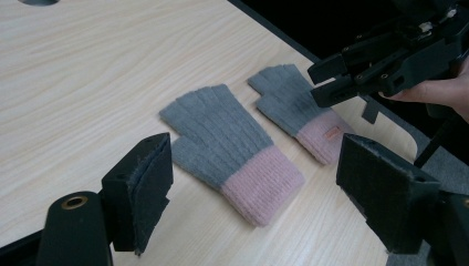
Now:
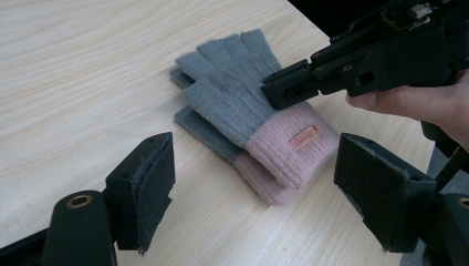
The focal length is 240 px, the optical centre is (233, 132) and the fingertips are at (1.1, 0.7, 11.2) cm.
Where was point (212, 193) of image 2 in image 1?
[202, 219]
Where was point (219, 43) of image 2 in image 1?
[195, 94]
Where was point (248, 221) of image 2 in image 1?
[236, 242]
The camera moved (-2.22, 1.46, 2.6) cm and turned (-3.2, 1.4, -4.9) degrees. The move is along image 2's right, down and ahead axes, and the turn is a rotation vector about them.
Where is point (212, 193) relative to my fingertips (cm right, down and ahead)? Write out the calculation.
Same point in image 1: (202, 219)
Lens distortion: small
Without the rotation = (202, 219) rotated by (3.2, -1.4, 4.9) degrees = (190, 201)
Shift in x = 190 - 212 = -22 px
Pixels from centre = 190 - 233 = -43 px
Depth = (focal length * move right - pixels from centre * move ahead) / shift = (240 * (-2.22) - (-43) * 2.6) / (-22) = (-532.8 - (-111.8)) / (-22) = -421 / (-22) = 19.1 cm
Right of the camera = (x - centre x) * depth / focal length = (212 - 233) * 19.1 / 240 = -1.7 cm
Down from the camera = (y - centre y) * depth / focal length = (193 - 132) * 19.1 / 240 = 4.9 cm
Offset = (right, down, depth) - fingertips = (-1.7, 4.9, 19.1) - (1.1, 0.7, 11.2) = (-2.8, 4.2, 7.9) cm
Would the fingertips close on that exact spot? no
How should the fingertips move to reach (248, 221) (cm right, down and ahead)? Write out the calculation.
Same point in image 1: (236, 242)
Lens distortion: small
Without the rotation = (236, 242) rotated by (3.2, -1.4, 4.9) degrees = (222, 226)
Shift in x = 222 - 248 = -26 px
Pixels from centre = 222 - 233 = -11 px
Depth = (focal length * move right - pixels from centre * move ahead) / shift = (240 * (-2.22) - (-11) * 2.6) / (-26) = (-532.8 - (-28.6)) / (-26) = -504.2 / (-26) = 19.4 cm
Right of the camera = (x - centre x) * depth / focal length = (248 - 233) * 19.4 / 240 = 1.2 cm
Down from the camera = (y - centre y) * depth / focal length = (221 - 132) * 19.4 / 240 = 7.2 cm
Offset = (right, down, depth) - fingertips = (1.2, 7.2, 19.4) - (1.1, 0.7, 11.2) = (0.1, 6.5, 8.2) cm
Would the fingertips close on that exact spot? no
